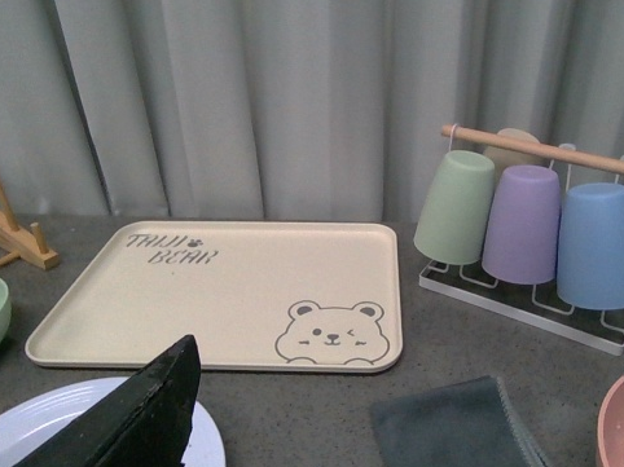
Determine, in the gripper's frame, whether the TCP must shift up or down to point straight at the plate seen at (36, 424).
For pointing at the plate seen at (36, 424), the required vertical shift in gripper coordinates is down.
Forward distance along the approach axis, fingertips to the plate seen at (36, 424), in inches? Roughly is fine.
The remaining forward travel before the fingers are even with the plate seen at (36, 424) is 8 in.
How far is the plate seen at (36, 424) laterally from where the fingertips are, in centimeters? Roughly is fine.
Relative to the jaws, the side-to-side position of the plate seen at (36, 424) is 27 cm to the left.
